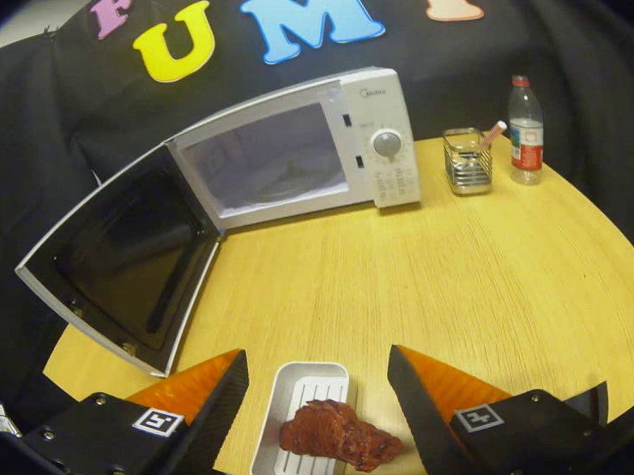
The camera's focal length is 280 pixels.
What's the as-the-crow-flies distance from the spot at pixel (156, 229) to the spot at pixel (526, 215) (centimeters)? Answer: They're about 54 cm apart.
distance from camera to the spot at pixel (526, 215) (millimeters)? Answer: It's about 326 mm away.
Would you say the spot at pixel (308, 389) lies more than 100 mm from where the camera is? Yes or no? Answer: yes
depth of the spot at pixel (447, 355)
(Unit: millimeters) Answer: 230 mm or so.
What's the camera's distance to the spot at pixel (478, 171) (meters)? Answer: Around 0.39 m.
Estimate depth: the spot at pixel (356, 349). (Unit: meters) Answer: I'd say 0.27 m.
